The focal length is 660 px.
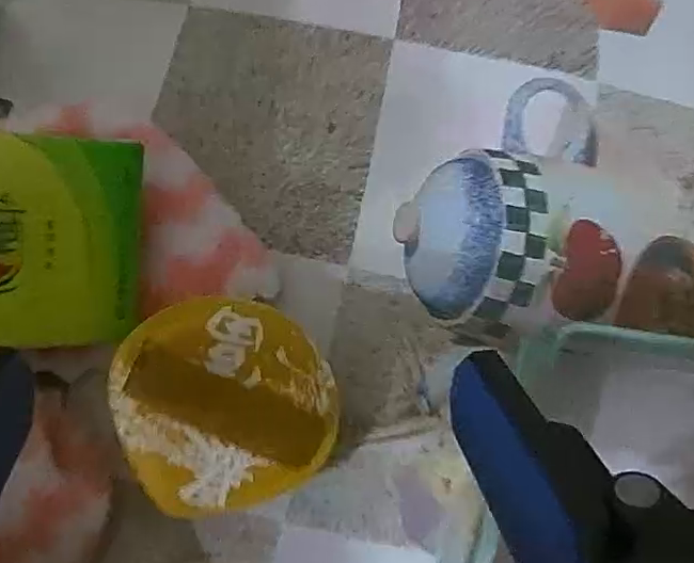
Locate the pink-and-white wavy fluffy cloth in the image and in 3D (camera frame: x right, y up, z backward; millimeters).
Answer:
(54,482), at (-62, -47, -130)

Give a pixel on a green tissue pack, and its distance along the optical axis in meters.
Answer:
(1,242), 0.118 meters

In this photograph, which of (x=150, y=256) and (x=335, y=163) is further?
(x=335, y=163)

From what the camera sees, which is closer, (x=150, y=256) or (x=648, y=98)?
(x=150, y=256)

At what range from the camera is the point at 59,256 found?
127 millimetres

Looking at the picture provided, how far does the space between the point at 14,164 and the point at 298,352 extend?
0.240 ft

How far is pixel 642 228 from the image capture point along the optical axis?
171 mm

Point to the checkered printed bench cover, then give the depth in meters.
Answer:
(289, 109), 0.173 meters

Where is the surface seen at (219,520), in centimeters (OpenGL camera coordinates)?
(-3.0, -6.1, -15.5)

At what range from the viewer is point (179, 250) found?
15.0 centimetres

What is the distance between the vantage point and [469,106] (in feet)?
0.573

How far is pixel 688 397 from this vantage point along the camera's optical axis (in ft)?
0.526

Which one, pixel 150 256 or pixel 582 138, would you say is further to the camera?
pixel 582 138

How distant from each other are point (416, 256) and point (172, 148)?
0.068m

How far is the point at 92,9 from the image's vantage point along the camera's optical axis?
17.6 centimetres

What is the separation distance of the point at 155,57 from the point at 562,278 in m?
0.129

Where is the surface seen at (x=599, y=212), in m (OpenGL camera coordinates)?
(0.070, 0.017, -0.171)

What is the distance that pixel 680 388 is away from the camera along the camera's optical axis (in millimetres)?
161

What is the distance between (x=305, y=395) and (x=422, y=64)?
0.315ft

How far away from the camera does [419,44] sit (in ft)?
0.581
